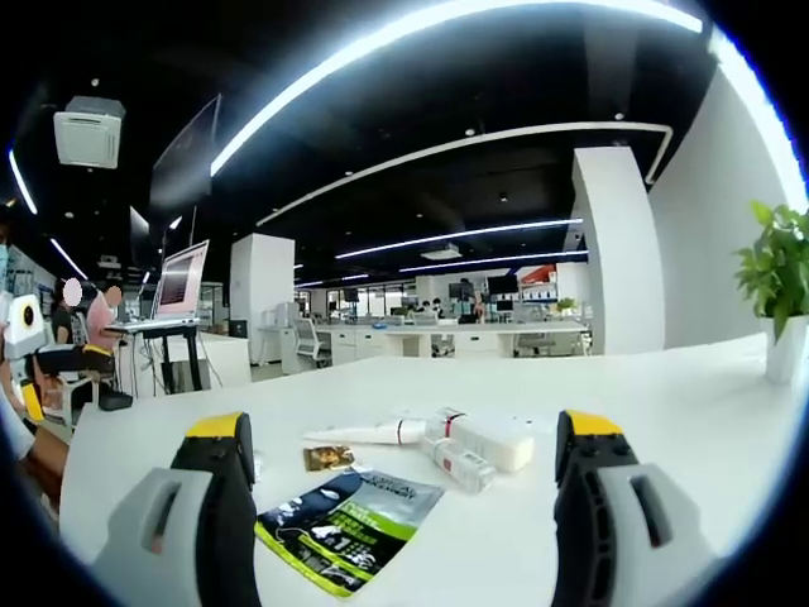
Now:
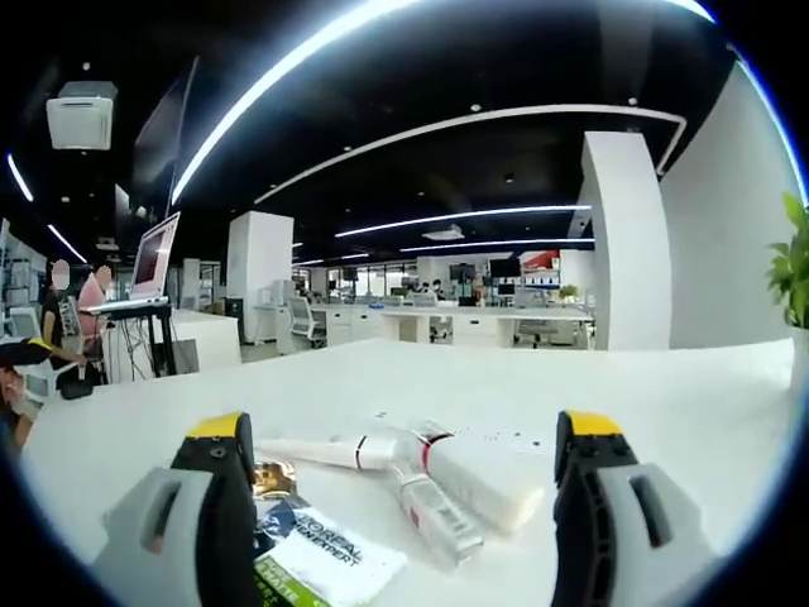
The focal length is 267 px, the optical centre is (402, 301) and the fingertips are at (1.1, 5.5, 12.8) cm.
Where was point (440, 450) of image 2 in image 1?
[458, 424]
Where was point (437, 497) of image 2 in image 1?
[461, 449]
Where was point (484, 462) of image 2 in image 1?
[489, 427]
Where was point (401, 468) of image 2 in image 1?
[431, 438]
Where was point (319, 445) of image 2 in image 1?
[367, 430]
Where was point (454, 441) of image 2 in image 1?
[467, 418]
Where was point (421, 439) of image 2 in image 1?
[443, 420]
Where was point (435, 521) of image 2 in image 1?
[463, 461]
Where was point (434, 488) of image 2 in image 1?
[457, 445]
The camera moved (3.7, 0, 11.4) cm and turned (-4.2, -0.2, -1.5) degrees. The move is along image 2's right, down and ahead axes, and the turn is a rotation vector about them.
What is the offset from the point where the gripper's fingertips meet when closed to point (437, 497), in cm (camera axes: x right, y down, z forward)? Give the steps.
Match in image 1: (461, 449)
Lens distortion: too large to triangulate
Depth ~ 16.3 cm
Right of the camera ~ 2.7 cm
Down from the camera ~ 15.0 cm
From the fingertips = (right, down, depth) - fingertips = (2.7, 15.0, 16.3) - (1.1, 5.5, 12.8) = (1.6, 9.5, 3.5) cm
Would the fingertips close on that exact spot? no
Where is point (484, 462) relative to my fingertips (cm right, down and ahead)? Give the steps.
Match in image 1: (489, 427)
Lens distortion: too large to triangulate
Depth ~ 19.7 cm
Right of the camera ~ 7.2 cm
Down from the camera ~ 14.2 cm
From the fingertips = (right, down, depth) - fingertips = (7.2, 14.2, 19.7) - (1.1, 5.5, 12.8) = (6.1, 8.7, 6.9) cm
Would the fingertips close on that exact spot? no
